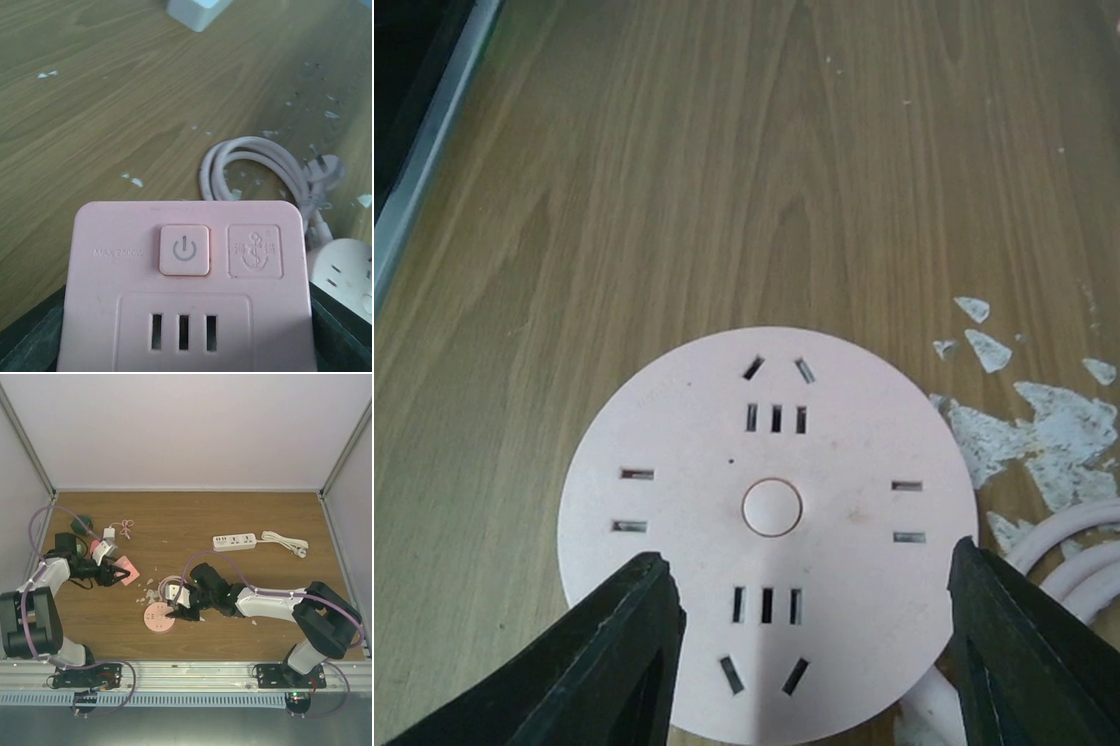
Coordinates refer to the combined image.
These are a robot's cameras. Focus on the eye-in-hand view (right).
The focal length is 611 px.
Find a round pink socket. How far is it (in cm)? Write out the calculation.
Position in the image: (774, 529)
Endpoints: (639, 374), (908, 687)
Size in the image = √((908 − 639)² + (687 − 374)²) = 413 px
Real size ≈ 9.8 cm
Distance = focal length × real size ÷ size in the image = 611 × 9.8 ÷ 413 = 14.5 cm
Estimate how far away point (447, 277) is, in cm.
20.1
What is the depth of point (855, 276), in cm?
21.3
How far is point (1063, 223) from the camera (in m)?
0.232
